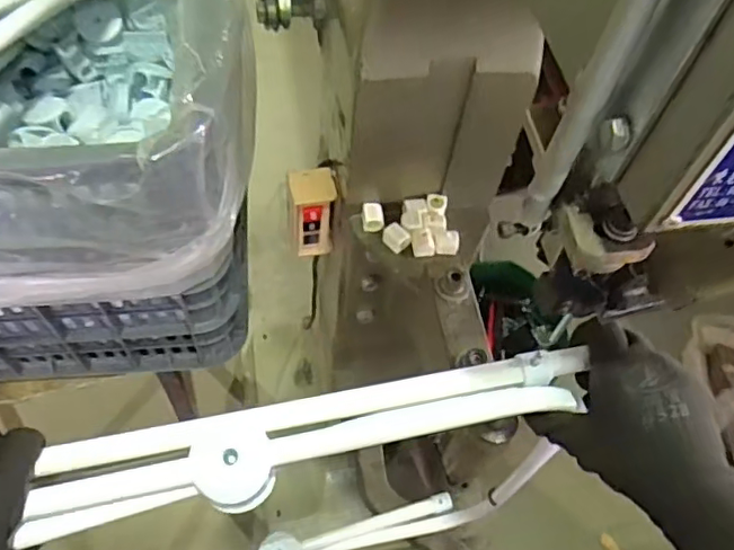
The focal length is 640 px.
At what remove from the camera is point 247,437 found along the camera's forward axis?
0.375 metres

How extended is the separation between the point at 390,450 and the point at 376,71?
959 mm

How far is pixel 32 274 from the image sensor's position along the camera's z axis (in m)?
0.558

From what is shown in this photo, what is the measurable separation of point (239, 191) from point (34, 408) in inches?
44.91

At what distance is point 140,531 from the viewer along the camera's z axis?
4.148ft

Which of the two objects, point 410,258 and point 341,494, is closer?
point 410,258

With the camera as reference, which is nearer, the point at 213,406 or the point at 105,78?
the point at 105,78

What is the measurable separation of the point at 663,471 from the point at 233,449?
24.7cm

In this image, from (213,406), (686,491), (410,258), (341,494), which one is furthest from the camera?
(213,406)

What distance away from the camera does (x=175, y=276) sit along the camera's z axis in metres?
0.586

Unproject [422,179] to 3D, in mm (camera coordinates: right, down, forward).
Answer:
(57, -98, 656)

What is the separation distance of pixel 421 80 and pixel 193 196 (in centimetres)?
20.8

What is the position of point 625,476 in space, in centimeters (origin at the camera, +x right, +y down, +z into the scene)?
(15.3, 12.0, 38.0)

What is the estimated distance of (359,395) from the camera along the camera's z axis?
0.401 m

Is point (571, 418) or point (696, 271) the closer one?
point (696, 271)

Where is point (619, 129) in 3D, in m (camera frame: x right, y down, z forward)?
(0.080, -0.046, 0.204)

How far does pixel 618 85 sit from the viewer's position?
8.06 inches

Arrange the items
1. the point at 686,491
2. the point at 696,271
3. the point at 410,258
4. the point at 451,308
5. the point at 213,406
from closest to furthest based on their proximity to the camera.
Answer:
the point at 696,271 < the point at 686,491 < the point at 451,308 < the point at 410,258 < the point at 213,406

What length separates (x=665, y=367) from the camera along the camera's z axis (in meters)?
0.385

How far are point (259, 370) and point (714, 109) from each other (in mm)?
1350

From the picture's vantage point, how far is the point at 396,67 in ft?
1.677

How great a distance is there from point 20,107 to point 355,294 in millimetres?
407

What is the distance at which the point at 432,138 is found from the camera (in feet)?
1.981
